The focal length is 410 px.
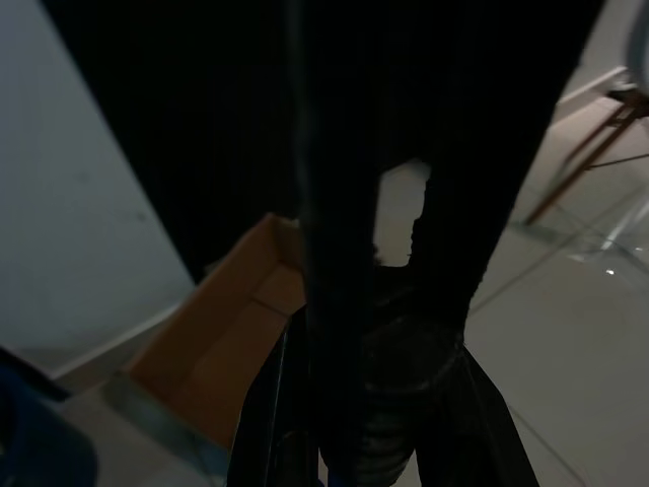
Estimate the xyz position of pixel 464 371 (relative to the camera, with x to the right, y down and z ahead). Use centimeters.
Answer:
(2.4, 2.3, 7.0)

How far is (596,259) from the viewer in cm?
96.0

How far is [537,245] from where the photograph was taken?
99.8 cm

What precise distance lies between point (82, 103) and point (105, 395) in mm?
619

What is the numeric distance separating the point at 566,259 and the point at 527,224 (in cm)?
12.6

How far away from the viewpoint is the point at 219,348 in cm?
87.5

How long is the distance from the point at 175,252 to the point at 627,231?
3.462 ft

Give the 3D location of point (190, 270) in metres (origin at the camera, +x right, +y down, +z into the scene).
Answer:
(-0.268, 0.062, 0.801)

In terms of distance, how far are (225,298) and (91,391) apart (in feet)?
1.109

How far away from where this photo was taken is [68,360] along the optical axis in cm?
77.9

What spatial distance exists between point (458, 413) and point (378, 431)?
0.013 meters

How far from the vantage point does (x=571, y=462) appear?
0.715m

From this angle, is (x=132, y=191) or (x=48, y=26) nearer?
(x=48, y=26)

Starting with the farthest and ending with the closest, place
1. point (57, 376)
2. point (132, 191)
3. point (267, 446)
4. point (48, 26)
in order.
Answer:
point (57, 376) > point (132, 191) > point (48, 26) > point (267, 446)

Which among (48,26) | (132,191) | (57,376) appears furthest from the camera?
(57,376)

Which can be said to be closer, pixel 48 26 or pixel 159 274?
pixel 48 26

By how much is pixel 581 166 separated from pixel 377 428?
1067 millimetres

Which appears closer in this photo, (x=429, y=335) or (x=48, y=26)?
(x=429, y=335)

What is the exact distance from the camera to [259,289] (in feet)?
3.161

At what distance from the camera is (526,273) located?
0.948m

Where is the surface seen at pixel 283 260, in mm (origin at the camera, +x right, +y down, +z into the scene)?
(-103, 52, 987)

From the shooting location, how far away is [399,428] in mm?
67

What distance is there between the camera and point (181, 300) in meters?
0.838
